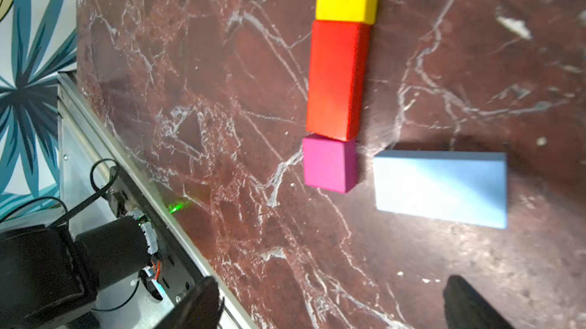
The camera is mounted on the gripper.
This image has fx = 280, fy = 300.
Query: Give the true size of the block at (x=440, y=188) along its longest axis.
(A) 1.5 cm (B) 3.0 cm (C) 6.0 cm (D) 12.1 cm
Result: (C) 6.0 cm
